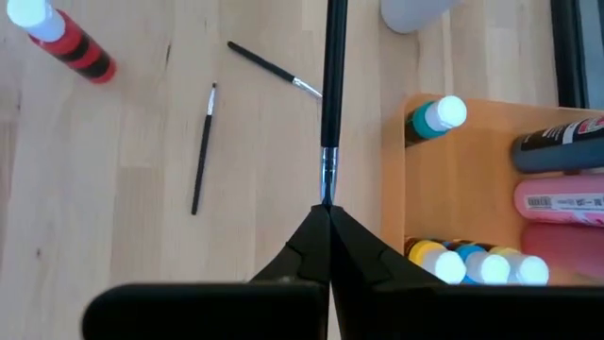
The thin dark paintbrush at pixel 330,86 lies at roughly 3.9 in from the camera.
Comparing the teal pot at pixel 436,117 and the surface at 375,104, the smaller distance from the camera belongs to the teal pot at pixel 436,117.
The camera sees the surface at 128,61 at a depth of 12.7 in.
